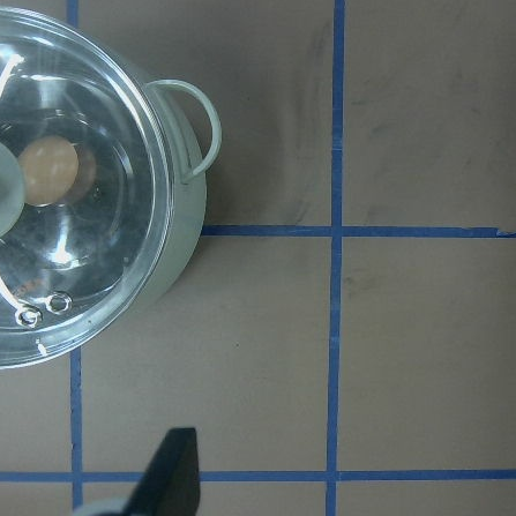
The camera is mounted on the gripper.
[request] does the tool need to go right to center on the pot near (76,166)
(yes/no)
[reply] no
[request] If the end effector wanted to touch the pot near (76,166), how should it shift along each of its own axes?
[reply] left: 20.3 cm, up: 9.1 cm, forward: 27.4 cm
